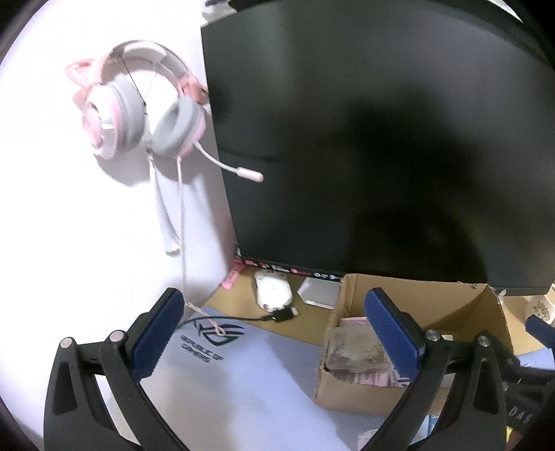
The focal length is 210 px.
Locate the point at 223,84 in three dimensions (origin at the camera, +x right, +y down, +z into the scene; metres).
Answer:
(-0.060, -0.169, 0.206)

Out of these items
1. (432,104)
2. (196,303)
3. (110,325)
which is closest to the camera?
(432,104)

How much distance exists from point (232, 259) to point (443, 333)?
48.4cm

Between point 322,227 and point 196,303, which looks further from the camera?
point 196,303

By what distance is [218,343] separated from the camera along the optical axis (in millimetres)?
299

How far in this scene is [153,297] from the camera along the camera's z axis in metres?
0.314

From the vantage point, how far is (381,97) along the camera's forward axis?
15.6 cm

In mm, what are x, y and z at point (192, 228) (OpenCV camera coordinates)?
(-159, 1, 396)

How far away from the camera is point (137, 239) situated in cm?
28.7

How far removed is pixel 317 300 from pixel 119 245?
336 millimetres

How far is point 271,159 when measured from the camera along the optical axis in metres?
0.237

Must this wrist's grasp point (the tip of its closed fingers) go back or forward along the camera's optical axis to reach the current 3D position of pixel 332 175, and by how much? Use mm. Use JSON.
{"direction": "forward", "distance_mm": 89}

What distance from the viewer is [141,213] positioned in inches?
11.35

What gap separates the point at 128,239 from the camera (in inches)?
10.67

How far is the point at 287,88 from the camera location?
0.613ft

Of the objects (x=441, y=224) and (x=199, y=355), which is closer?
(x=441, y=224)

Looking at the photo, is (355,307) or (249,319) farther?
(249,319)

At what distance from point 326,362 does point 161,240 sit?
30.8 cm

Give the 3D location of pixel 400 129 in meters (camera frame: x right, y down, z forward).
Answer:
(0.121, -0.095, 0.165)

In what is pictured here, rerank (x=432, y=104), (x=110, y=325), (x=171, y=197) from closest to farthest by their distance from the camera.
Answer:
(x=432, y=104), (x=110, y=325), (x=171, y=197)

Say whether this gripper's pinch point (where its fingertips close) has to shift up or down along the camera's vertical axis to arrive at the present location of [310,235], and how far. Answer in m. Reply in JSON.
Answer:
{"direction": "up", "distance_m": 0.026}

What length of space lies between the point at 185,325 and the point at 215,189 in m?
0.283

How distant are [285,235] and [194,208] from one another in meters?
0.208

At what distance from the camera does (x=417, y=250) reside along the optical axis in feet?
0.717

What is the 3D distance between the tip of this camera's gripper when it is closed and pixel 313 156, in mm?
146

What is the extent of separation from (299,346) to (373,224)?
0.681 ft

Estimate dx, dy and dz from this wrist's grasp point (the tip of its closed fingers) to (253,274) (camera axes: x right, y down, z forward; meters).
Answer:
(-0.046, 0.069, 0.337)
